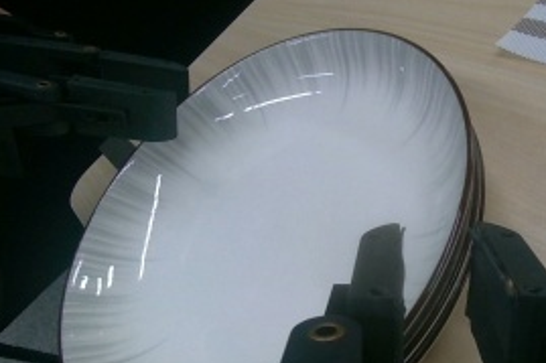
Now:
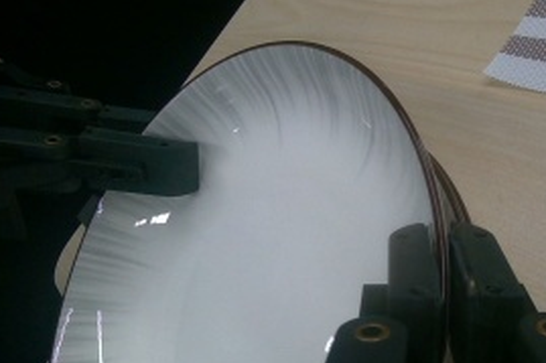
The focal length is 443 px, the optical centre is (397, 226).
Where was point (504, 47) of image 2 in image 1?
[515, 26]
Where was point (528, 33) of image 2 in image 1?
[537, 17]
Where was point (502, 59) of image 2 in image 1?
[512, 36]
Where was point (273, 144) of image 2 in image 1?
[308, 79]
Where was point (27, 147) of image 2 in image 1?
moved
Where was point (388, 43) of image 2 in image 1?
[413, 18]
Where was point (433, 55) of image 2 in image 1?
[453, 30]
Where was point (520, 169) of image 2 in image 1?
[519, 122]
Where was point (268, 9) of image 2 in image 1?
out of view
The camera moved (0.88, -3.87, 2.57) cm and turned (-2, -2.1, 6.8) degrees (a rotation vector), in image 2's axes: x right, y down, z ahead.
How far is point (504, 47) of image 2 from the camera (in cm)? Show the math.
Same point in image 1: (515, 26)
Lens distortion: small
Without the rotation = (515, 26) rotated by (2, 2.1, -6.8) degrees = (509, -9)
Shift in y = -9 - 47 = -56 px
Pixels from centre = -9 - 226 = -235 px
Depth = (focal length * move down - pixels from centre * move ahead) / shift = (443 * (-3.87) - (-235) * 2.57) / (-56) = (-1714.41 - (-603.95)) / (-56) = -1110.46 / (-56) = 19.8 cm
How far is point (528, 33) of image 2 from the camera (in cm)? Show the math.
Same point in image 1: (537, 17)
Lens distortion: small
Without the rotation = (537, 17) rotated by (2, 2.1, -6.8) degrees = (530, -21)
Shift in y = -21 - 33 = -54 px
Pixels from centre = -21 - 226 = -247 px
Depth = (focal length * move down - pixels from centre * move ahead) / shift = (443 * (-3.87) - (-247) * 2.57) / (-54) = (-1714.41 - (-634.79)) / (-54) = -1079.62 / (-54) = 20.0 cm
